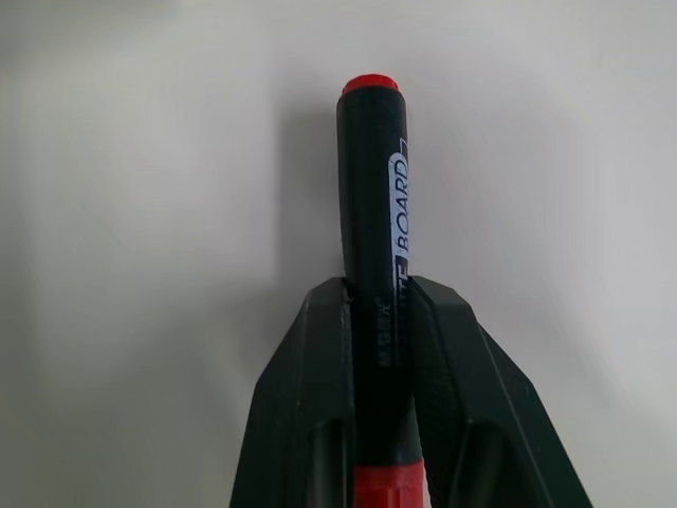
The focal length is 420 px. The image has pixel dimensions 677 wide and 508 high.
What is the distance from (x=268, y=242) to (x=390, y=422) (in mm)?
50

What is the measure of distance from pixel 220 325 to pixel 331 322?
39 mm

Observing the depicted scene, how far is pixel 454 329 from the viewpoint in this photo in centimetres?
7.0

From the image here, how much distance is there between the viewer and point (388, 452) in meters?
0.083

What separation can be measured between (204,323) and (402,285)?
48 millimetres

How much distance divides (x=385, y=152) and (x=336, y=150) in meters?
0.022

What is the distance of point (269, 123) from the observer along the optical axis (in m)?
0.113

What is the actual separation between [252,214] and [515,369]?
0.070m

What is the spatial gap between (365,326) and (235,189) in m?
0.050

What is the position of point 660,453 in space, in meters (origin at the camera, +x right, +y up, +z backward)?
(0.077, -0.047, -0.097)

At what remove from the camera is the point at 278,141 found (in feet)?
0.365

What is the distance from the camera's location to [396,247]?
8.9 cm

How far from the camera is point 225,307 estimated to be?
10.1 centimetres

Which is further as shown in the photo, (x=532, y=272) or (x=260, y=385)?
(x=532, y=272)

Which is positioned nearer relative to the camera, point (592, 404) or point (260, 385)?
point (260, 385)

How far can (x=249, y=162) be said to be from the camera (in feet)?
0.360

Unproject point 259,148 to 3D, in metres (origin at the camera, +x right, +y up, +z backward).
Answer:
(-0.020, 0.028, -0.111)

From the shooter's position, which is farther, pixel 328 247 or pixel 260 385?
pixel 328 247

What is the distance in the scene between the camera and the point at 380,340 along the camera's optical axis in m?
0.085

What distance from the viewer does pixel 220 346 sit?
0.323 ft

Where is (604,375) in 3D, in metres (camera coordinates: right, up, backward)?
(0.067, -0.030, -0.102)
